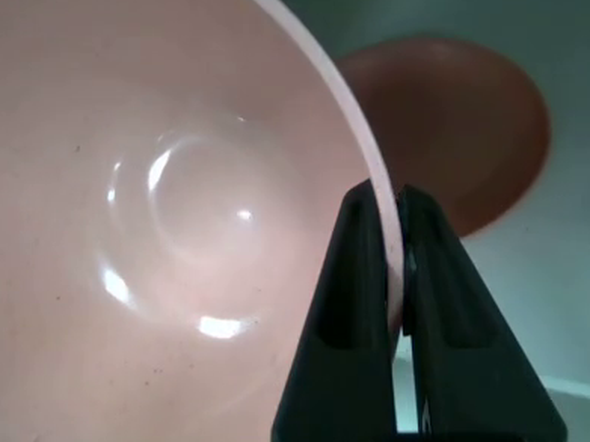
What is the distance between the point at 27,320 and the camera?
0.168 meters

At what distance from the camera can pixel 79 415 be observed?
16.3 cm

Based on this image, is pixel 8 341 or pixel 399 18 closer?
pixel 8 341

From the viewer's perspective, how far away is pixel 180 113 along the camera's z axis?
16.3 centimetres

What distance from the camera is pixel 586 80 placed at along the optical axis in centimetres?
25.7

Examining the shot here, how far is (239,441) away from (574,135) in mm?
221

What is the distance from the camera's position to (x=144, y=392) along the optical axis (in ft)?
0.555

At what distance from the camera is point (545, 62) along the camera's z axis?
0.895 ft

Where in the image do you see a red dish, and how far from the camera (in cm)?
(464, 130), 26.6 cm

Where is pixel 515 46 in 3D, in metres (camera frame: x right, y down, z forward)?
(0.139, -0.111, 0.290)

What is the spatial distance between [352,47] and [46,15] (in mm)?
256

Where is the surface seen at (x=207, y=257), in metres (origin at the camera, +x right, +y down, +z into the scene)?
(-0.030, 0.013, 0.177)

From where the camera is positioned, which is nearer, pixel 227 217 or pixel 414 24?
pixel 227 217

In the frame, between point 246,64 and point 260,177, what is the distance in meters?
0.040

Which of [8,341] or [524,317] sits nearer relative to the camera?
[8,341]

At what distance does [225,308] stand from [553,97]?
21.5 centimetres

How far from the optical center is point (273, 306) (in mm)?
165

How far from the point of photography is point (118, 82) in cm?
15.4
